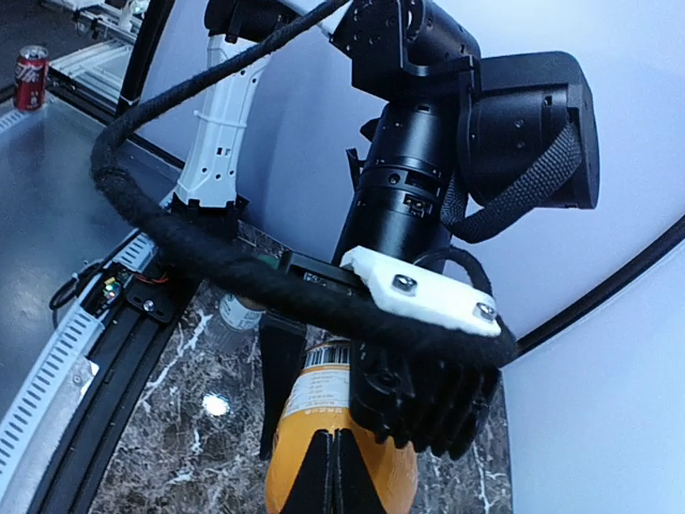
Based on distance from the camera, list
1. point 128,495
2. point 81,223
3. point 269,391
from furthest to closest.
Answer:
point 81,223, point 128,495, point 269,391

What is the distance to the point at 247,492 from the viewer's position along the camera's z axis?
1.211ft

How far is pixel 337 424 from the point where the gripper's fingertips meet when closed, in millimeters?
19

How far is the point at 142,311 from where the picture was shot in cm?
43.1

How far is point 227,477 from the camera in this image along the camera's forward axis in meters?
0.37

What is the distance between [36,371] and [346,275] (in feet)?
1.29

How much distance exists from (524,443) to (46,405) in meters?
0.86

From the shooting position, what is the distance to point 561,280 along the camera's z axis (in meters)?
0.68

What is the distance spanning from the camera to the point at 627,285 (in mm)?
623

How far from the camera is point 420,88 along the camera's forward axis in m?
0.17

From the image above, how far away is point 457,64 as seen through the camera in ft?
0.49

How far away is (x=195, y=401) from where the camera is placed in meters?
0.41

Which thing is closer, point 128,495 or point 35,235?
point 128,495

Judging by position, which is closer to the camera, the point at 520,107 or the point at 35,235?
the point at 520,107

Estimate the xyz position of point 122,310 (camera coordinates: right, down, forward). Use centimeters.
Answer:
(-27.4, 6.8, 42.4)

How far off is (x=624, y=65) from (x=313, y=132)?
528 millimetres

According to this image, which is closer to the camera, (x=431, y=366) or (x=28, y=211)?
(x=431, y=366)

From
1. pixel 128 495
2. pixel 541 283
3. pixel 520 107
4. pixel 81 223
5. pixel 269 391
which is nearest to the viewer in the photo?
pixel 520 107

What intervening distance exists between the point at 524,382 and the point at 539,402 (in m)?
0.07

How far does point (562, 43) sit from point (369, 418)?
1.889 feet

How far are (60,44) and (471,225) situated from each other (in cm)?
102.6

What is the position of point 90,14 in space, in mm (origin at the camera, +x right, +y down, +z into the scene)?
(-690, -695, 727)

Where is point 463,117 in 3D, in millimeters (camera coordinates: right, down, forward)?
(59, -63, 149)

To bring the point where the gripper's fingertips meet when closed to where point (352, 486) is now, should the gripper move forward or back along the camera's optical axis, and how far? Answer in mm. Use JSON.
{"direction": "back", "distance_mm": 28}

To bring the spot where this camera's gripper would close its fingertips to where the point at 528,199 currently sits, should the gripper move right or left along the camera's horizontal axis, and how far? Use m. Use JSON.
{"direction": "right", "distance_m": 0.078}

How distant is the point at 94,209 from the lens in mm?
475

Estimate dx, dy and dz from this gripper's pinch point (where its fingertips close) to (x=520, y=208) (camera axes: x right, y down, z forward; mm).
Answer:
(76, -72, 42)
